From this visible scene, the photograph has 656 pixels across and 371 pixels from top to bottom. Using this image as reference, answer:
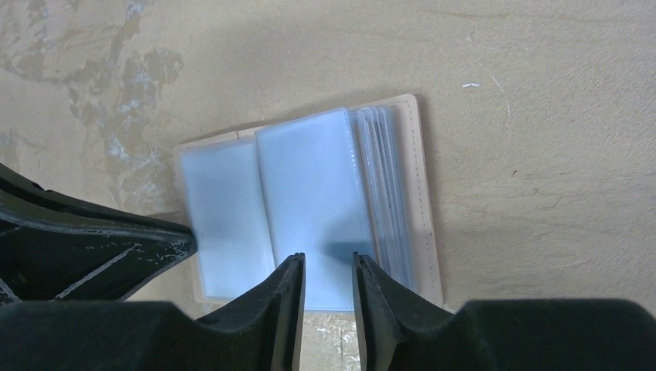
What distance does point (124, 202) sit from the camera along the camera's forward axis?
250 millimetres

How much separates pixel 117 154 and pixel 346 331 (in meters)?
0.210

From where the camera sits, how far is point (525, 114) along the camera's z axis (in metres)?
0.144

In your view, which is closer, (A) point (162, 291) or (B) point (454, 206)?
(B) point (454, 206)

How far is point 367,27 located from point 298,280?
12.8 cm

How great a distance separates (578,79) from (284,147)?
133 millimetres

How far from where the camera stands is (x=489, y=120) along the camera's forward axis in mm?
150

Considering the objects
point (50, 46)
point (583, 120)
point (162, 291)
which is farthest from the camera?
point (50, 46)

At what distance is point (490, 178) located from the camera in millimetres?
151

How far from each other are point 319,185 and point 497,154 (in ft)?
0.272

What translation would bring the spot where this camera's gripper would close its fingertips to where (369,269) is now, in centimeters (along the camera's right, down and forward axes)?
(1.5, 0.3, -2.5)

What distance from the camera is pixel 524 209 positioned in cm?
14.6

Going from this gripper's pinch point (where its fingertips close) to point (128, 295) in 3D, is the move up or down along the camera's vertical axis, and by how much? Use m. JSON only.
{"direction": "down", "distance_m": 0.033}

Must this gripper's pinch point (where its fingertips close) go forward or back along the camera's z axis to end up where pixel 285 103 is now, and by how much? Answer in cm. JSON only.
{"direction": "forward", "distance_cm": 4.3}

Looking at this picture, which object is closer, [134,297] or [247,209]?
[247,209]

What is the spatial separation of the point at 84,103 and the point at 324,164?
227mm

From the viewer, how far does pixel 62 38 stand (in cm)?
27.3

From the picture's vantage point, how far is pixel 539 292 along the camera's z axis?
14.4 cm

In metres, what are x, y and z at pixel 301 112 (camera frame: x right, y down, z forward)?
(-0.018, -0.043, 0.187)

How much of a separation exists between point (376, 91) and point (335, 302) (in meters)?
0.108

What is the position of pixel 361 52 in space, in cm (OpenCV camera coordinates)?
(1.4, -7.1, 17.2)

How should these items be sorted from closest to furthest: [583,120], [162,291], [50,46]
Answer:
[583,120]
[162,291]
[50,46]

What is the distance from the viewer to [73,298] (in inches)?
6.59

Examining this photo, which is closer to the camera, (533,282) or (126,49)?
(533,282)

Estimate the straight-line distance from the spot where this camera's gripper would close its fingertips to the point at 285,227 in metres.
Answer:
0.037

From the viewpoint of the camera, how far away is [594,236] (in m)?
0.136

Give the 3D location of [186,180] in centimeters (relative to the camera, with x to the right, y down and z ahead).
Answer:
(-9.3, -0.6, 21.0)
